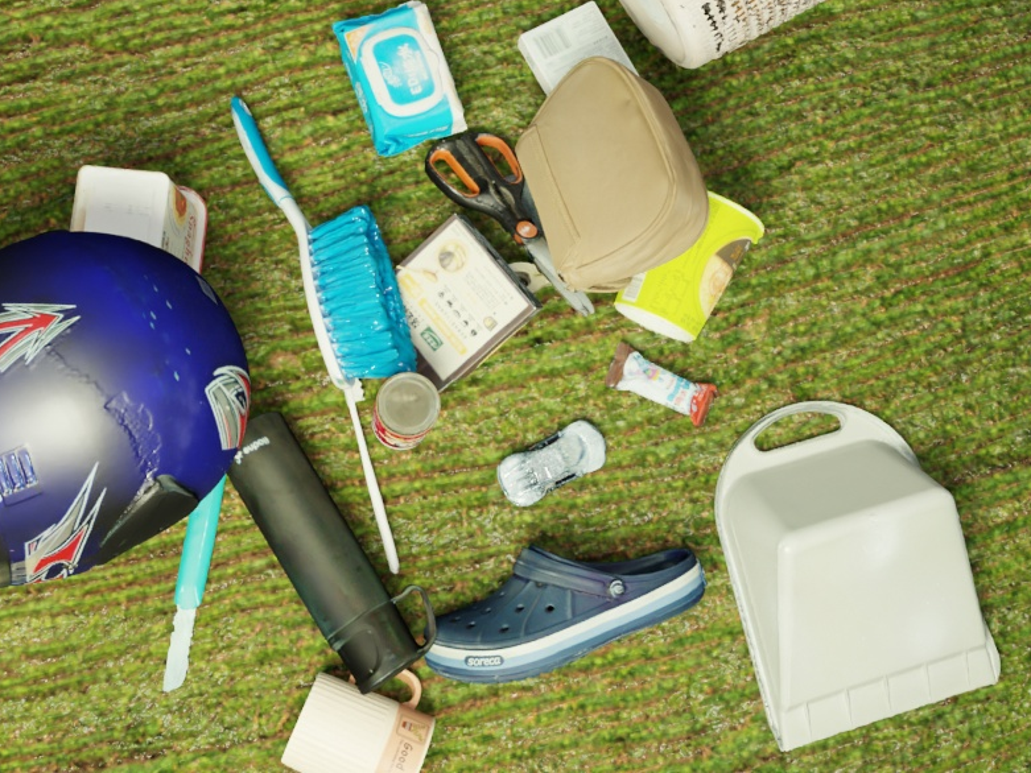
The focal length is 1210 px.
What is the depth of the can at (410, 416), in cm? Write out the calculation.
Edges: (406, 372), (406, 450)
True size parallel to the image plane ≈ 6.7 cm
Size in pixels = 450 - 372 = 78 px
Distance = focal length * true size / size in pixels = 1210 * 6.7 / 78 = 103.9 cm
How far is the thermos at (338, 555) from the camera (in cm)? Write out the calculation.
Edges: (247, 426), (408, 667)
True size parallel to the image plane ≈ 24.6 cm
Size in pixels = sqrt((408 - 247)^2 + (667 - 426)^2) = 290 px
Distance = focal length * true size / size in pixels = 1210 * 24.6 / 290 = 102.6 cm
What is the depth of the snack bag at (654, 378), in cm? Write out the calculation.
Edges: (611, 362), (709, 408)
True size parallel to the image plane ≈ 10.0 cm
Size in pixels = sqrt((709 - 611)^2 + (408 - 362)^2) = 108 px
Distance = focal length * true size / size in pixels = 1210 * 10.0 / 108 = 112.0 cm
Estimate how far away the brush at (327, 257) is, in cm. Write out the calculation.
Edges: (239, 97), (349, 386)
True size parallel to the image plane ≈ 27.6 cm
Size in pixels = sqrt((349 - 239)^2 + (386 - 97)^2) = 309 px
Distance = focal length * true size / size in pixels = 1210 * 27.6 / 309 = 108.1 cm
